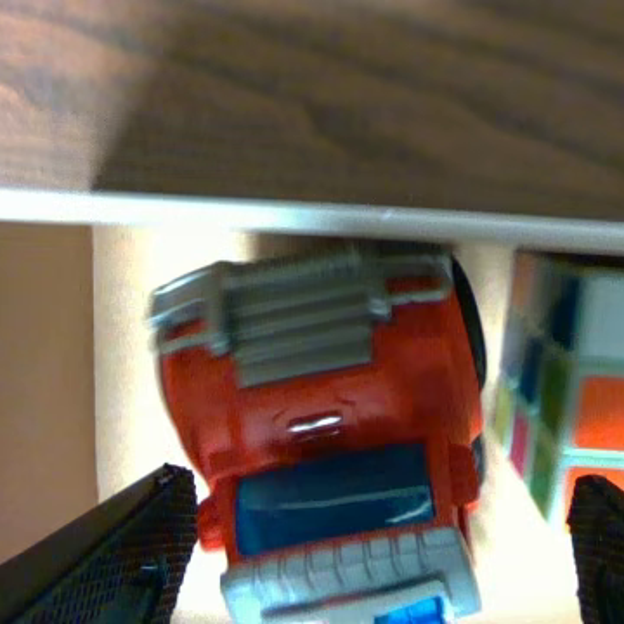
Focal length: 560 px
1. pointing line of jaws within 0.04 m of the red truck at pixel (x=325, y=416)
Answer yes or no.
yes
